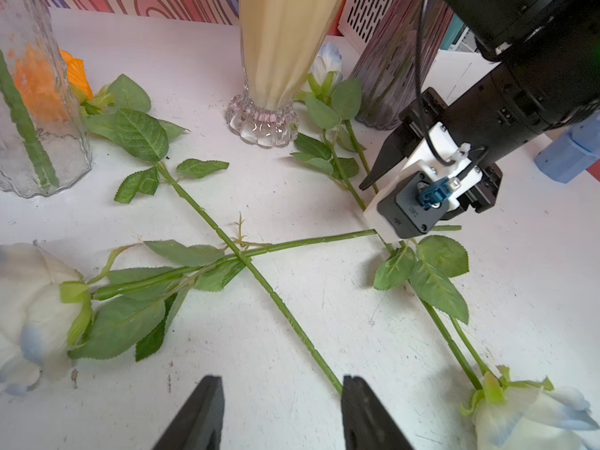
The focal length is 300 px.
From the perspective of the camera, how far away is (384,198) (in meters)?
0.214

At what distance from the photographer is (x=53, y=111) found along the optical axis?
202 millimetres

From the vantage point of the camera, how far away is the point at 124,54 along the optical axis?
1.213 feet

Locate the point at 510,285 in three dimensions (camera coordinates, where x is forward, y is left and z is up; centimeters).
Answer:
(33.5, -22.3, -6.1)

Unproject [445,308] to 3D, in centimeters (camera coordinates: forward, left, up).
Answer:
(25.2, -11.7, -6.3)

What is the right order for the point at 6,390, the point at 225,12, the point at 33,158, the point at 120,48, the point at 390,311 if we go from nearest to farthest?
the point at 6,390 → the point at 33,158 → the point at 390,311 → the point at 120,48 → the point at 225,12

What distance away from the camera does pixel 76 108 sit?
0.222m

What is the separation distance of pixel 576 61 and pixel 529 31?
32 millimetres

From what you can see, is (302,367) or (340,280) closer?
(302,367)

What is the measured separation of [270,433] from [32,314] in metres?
0.149

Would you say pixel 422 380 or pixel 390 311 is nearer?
pixel 422 380

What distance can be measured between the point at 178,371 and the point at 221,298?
55mm

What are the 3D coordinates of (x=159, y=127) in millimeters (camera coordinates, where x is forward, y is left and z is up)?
(272, 132, 85)

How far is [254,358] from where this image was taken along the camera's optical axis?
212mm

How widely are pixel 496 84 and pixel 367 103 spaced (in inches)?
8.21

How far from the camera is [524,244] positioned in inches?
15.09

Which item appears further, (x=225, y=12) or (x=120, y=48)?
(x=225, y=12)

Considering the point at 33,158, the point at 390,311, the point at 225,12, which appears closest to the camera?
the point at 33,158

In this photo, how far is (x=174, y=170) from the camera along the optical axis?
286 mm

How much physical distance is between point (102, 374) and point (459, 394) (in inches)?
10.18

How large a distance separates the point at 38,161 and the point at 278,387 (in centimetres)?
23.3

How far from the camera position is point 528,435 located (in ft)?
0.609

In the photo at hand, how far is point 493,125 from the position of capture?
0.749 ft
